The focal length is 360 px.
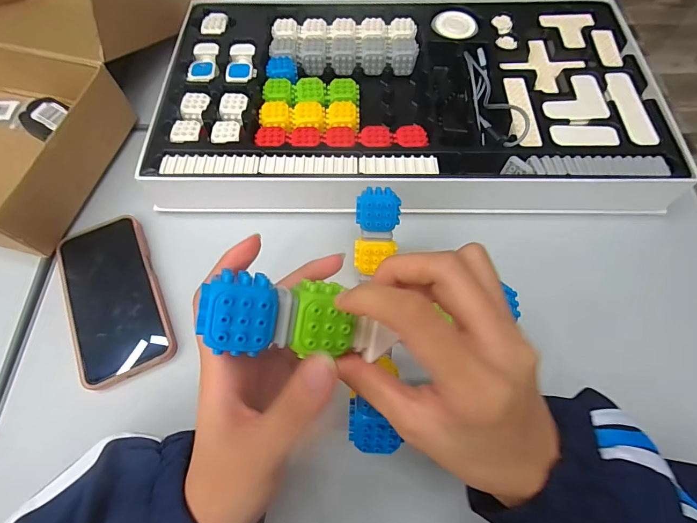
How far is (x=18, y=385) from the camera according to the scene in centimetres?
32.4

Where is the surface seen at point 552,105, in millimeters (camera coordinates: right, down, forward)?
(222, -169, 408)

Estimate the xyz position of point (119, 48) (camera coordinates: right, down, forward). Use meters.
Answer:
(-0.260, -0.240, 0.422)

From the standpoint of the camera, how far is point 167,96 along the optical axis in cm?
41.0

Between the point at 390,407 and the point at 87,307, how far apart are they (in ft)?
1.048

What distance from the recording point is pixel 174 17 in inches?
19.33

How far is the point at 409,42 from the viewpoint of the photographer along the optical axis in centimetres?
46.4

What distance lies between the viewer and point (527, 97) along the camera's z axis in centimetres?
41.1

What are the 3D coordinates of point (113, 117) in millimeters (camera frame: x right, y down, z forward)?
(-263, -160, 411)

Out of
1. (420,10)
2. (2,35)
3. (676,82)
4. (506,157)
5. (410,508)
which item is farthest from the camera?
(676,82)

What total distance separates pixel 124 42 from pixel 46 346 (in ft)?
1.133

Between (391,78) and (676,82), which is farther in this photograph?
(676,82)

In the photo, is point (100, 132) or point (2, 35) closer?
point (100, 132)

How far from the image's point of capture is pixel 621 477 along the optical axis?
0.174 m

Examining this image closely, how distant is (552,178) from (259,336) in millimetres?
333

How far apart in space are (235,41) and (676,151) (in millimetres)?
495

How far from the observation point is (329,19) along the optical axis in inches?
18.92

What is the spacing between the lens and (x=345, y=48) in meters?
0.461

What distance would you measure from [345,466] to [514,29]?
0.531 m

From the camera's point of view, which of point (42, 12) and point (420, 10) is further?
point (42, 12)

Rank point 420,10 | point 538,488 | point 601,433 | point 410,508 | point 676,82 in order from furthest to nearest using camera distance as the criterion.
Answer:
1. point 676,82
2. point 420,10
3. point 410,508
4. point 601,433
5. point 538,488

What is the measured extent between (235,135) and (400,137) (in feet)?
0.575

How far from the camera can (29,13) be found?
0.570m
